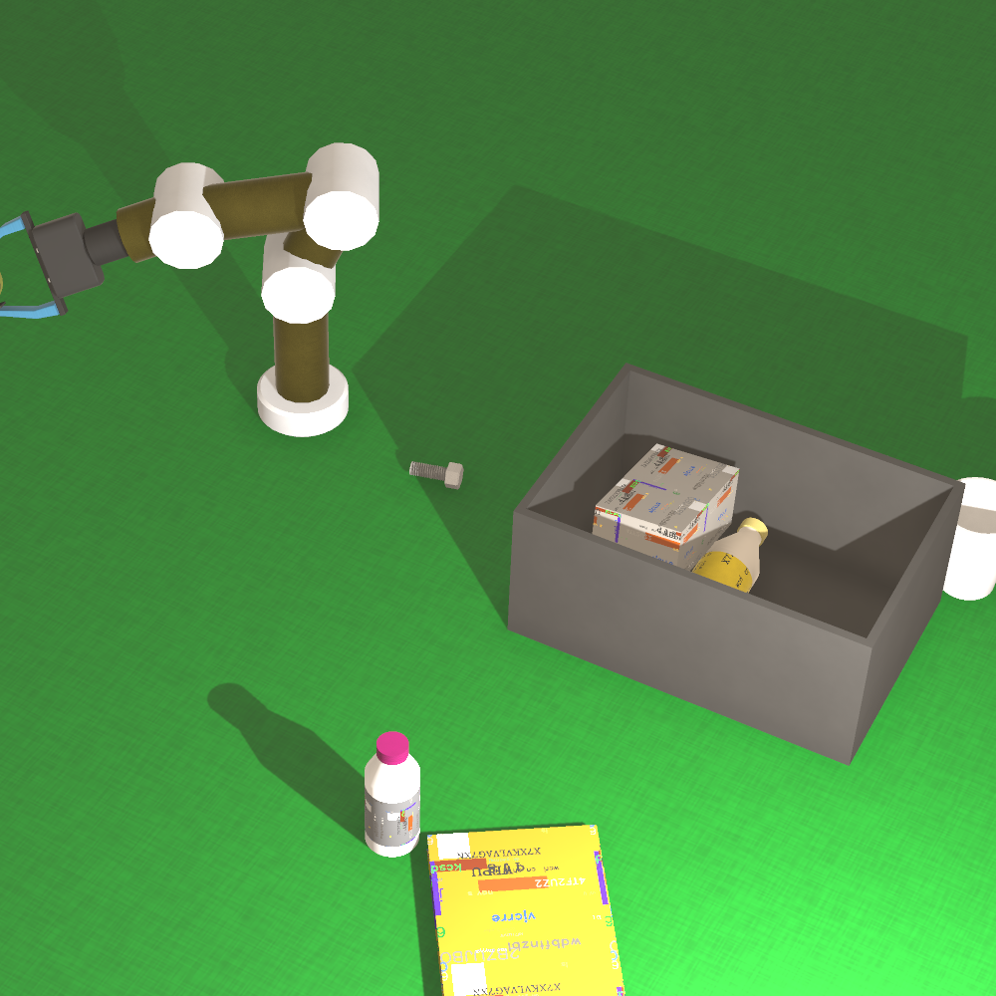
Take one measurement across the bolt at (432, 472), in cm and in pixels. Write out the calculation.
True size ≈ 5.9 cm
Opposite edges: (409, 468), (461, 477)
Size in the image = √((461 − 409)² + (477 − 468)²) = 53 px
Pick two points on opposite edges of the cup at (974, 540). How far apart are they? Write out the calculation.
True size ≈ 12.9 cm
Opposite edges: (967, 600), (983, 478)
Size in the image = √((983 − 967)² + (600 − 478)²) = 123 px
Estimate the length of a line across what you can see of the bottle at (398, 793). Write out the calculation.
True size ≈ 5.1 cm
Opposite edges: (365, 793), (419, 793)
Size in the image = 419 − 365 = 54 px
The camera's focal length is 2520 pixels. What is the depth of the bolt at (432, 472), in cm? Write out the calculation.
Distance = focal length × true size ÷ size in the image = 2520 × 5.9 ÷ 53 = 280.5 cm
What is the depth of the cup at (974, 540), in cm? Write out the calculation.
Distance = focal length × true size ÷ size in the image = 2520 × 12.9 ÷ 123 = 264.3 cm
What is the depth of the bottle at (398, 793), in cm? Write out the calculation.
Distance = focal length × true size ÷ size in the image = 2520 × 5.1 ÷ 54 = 238.0 cm
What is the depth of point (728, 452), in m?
2.663
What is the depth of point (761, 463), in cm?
265.1
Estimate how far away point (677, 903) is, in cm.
236.4
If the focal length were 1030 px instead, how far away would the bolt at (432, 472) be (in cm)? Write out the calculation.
Distance = focal length × true size ÷ size in the image = 1030 × 5.9 ÷ 53 = 114.7 cm
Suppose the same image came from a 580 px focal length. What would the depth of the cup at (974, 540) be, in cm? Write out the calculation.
Distance = focal length × true size ÷ size in the image = 580 × 12.9 ÷ 123 = 60.8 cm
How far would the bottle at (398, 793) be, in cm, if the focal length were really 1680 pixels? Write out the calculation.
Distance = focal length × true size ÷ size in the image = 1680 × 5.1 ÷ 54 = 158.7 cm
